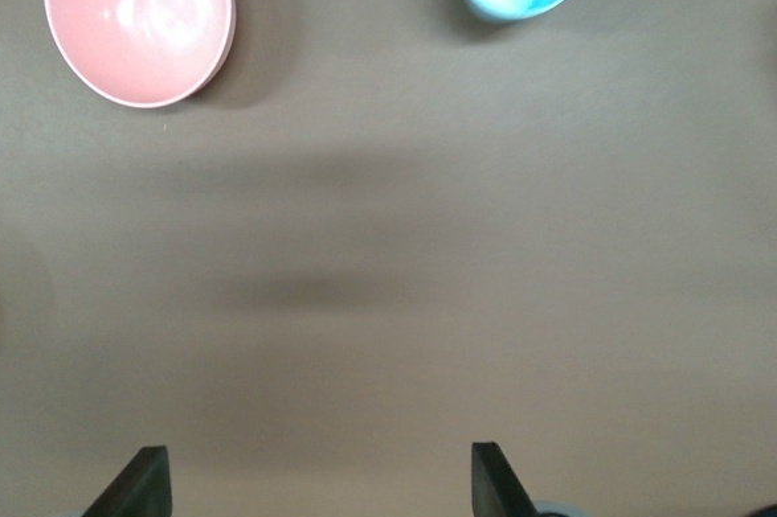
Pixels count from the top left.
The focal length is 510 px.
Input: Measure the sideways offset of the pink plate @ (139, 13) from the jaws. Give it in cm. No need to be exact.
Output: left 15
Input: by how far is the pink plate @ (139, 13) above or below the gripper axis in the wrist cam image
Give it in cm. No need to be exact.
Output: up 22
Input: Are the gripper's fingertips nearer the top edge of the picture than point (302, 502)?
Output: yes
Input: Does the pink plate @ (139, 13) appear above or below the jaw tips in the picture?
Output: above
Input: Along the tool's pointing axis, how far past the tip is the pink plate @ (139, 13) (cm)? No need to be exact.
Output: 25
